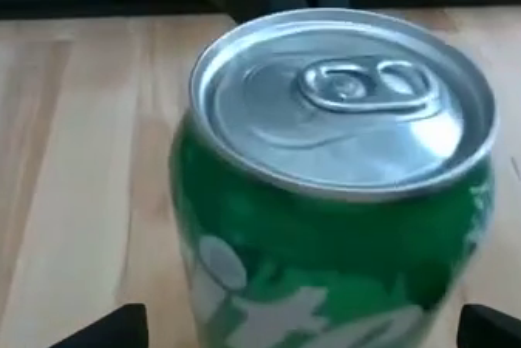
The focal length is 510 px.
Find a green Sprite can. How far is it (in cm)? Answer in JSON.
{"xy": [331, 166], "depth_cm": 8.5}
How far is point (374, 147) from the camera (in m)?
0.087
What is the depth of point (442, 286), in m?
0.097
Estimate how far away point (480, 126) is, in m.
0.092
